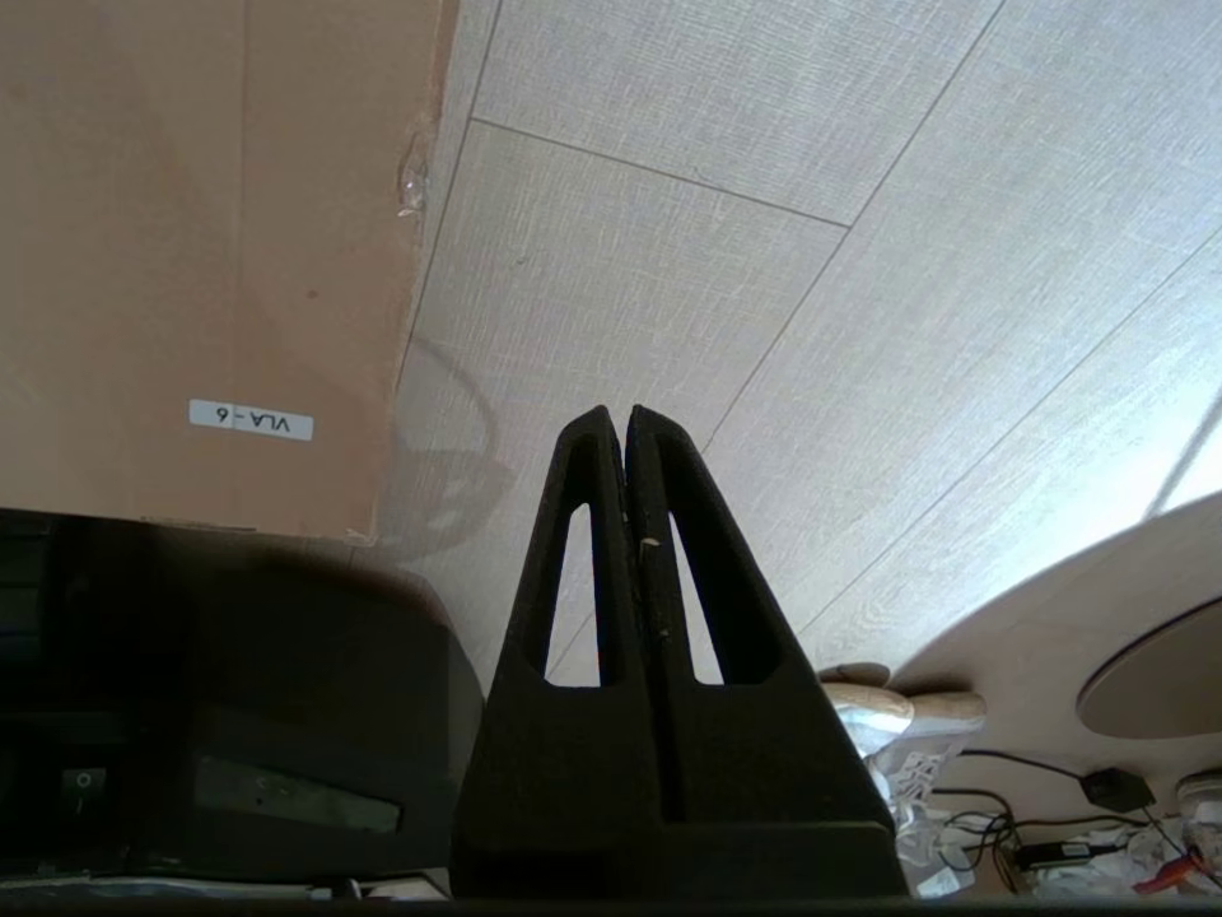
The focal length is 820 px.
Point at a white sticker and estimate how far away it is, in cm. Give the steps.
Pixel: (224, 415)
Edges: (189, 410), (312, 429)
Size in the image = √((312 − 189)² + (429 − 410)²) = 124 px
Real size ≈ 4.1 cm
Distance from the camera = focal length × real size / size in the image = 820 × 4.1 / 124 = 27.1 cm
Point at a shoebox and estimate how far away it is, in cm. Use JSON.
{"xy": [77, 214], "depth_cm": 22.8}
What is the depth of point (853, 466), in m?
0.57
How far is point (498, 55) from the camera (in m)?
0.34
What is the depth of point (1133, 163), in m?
0.40
